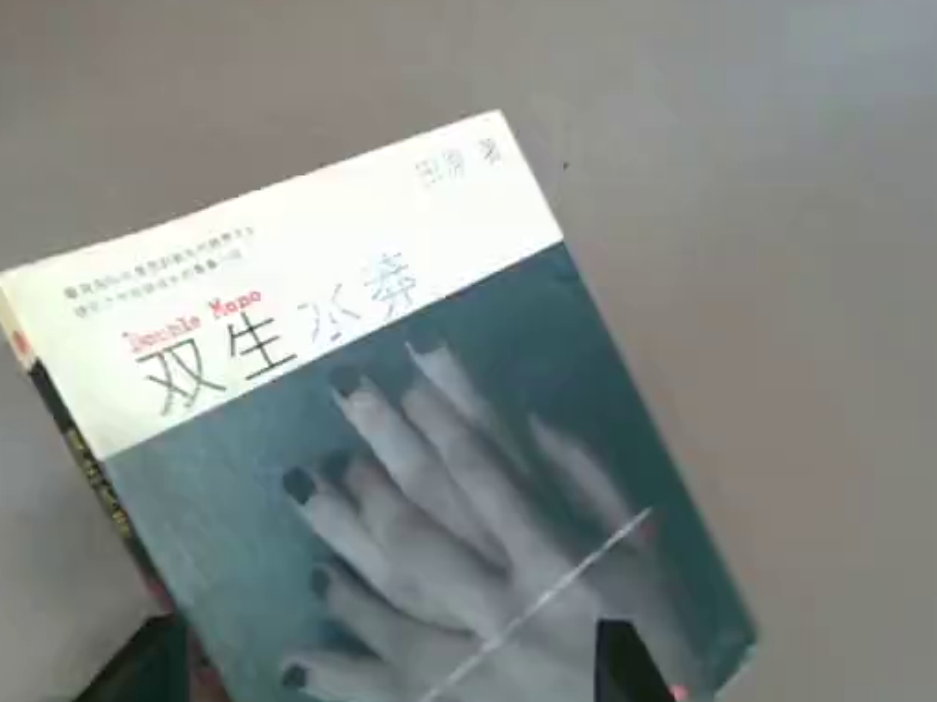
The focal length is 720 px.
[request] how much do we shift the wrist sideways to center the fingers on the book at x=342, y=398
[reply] 18 mm left to line up with the book at x=342, y=398.
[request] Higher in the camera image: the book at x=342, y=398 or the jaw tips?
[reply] In the camera image, the book at x=342, y=398 appears higher than the jaw tips.
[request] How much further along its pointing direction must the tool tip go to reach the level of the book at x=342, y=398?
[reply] Approx. 50 mm.
